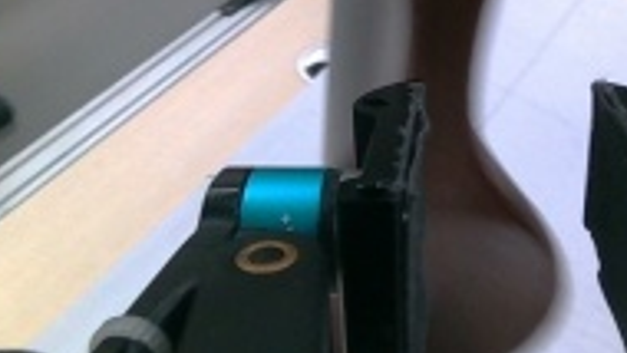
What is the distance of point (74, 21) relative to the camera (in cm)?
150.5

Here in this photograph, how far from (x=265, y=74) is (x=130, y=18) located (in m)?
1.024

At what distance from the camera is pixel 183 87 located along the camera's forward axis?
58.0 centimetres

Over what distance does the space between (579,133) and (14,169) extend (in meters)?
1.011

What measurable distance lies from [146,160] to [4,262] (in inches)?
4.15

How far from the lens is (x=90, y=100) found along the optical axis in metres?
1.379

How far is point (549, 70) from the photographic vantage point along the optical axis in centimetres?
57.9

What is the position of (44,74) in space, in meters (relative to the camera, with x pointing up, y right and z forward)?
(0.194, -0.487, 1.418)

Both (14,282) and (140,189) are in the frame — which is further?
(140,189)

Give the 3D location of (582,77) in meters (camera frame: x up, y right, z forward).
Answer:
(0.083, 0.227, 0.574)

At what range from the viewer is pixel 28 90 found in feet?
4.563

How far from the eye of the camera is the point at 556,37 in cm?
60.4

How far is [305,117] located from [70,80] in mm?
980

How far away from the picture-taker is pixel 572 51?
1.952 ft

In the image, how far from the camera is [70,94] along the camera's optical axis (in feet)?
4.560

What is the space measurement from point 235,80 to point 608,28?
33.6 cm

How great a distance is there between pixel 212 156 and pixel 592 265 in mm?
272

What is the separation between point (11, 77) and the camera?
4.618ft

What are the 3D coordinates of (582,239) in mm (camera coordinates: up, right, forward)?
(-44, 187, 480)
